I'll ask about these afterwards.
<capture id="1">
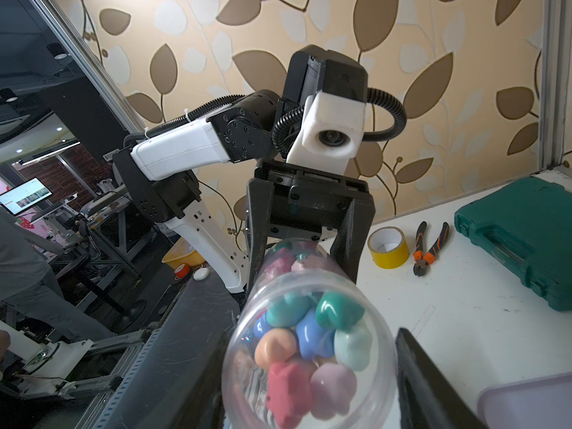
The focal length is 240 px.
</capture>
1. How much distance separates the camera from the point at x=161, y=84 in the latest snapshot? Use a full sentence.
The distance between the camera and the point at x=161, y=84 in the latest snapshot comes out to 688 millimetres.
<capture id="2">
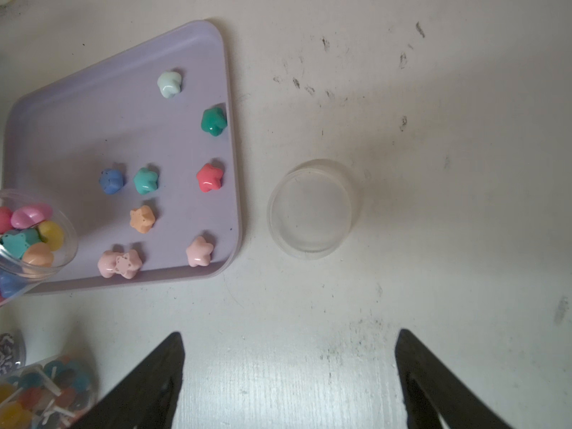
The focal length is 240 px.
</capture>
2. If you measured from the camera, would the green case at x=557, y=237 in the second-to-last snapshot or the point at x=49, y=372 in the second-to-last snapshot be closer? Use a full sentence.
Looking at the green case at x=557, y=237 in the second-to-last snapshot and the point at x=49, y=372 in the second-to-last snapshot, what sits nearer the lens is the green case at x=557, y=237 in the second-to-last snapshot.
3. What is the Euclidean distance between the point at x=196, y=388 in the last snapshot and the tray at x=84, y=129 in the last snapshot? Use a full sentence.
The point at x=196, y=388 in the last snapshot and the tray at x=84, y=129 in the last snapshot sit about 286 millimetres from each other.
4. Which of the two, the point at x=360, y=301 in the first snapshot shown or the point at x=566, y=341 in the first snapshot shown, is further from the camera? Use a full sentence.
Of the point at x=360, y=301 in the first snapshot shown and the point at x=566, y=341 in the first snapshot shown, the one sitting further away is the point at x=566, y=341 in the first snapshot shown.
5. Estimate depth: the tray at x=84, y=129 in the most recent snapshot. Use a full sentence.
The z-distance from the camera to the tray at x=84, y=129 in the most recent snapshot is 273 millimetres.
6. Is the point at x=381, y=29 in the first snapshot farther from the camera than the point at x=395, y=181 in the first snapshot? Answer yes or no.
no
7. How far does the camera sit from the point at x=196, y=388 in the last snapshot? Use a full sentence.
Judging by eye, the point at x=196, y=388 in the last snapshot is 209 millimetres from the camera.
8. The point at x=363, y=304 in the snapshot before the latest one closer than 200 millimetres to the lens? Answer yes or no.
yes
